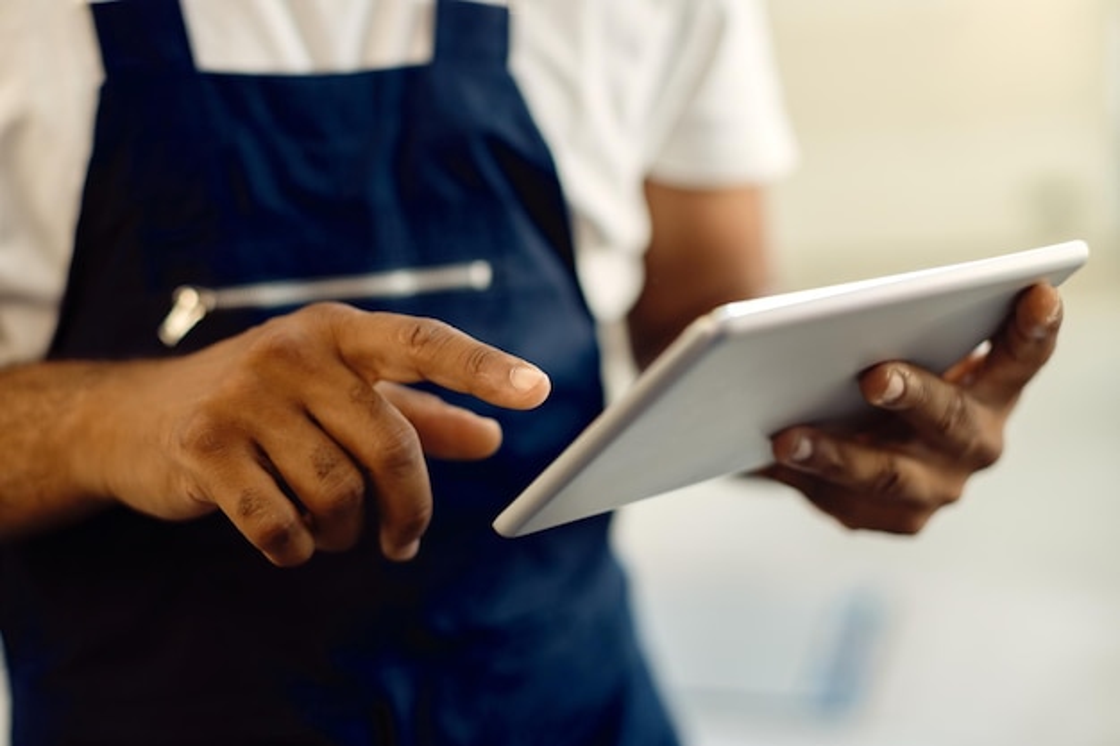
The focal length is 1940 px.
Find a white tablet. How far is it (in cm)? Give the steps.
Position in the image: (773, 381)
Edge pixels: (494, 521), (1079, 242)
Size in the image = sqrt((1079 - 494)^2 + (521 - 242)^2) = 648 px
True size ≈ 25.0 cm
Depth = focal length * true size / size in the image = 1940 * 25.0 / 648 = 74.8 cm
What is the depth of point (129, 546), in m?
0.927
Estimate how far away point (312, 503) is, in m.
0.757
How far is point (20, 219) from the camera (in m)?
0.913
